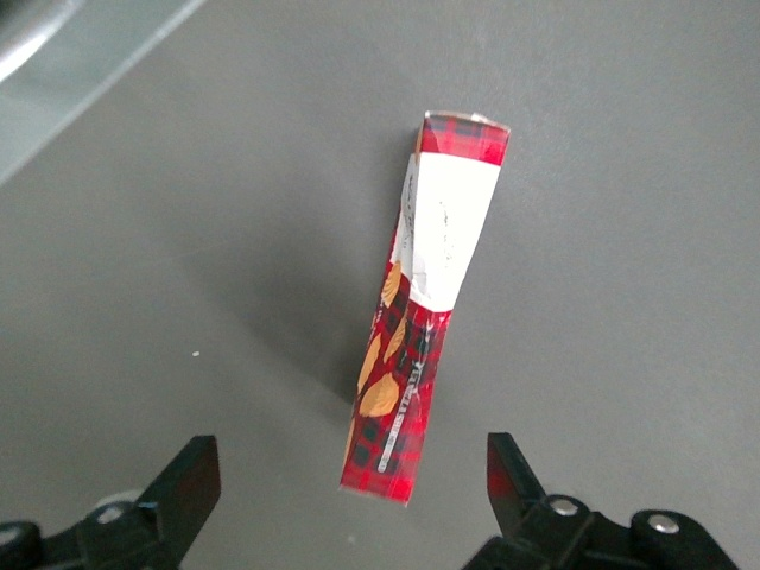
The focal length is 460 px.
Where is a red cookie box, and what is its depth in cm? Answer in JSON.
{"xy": [422, 308], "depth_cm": 22.9}
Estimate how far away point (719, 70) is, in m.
0.301
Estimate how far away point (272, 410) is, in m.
0.376
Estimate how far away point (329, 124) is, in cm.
32.3
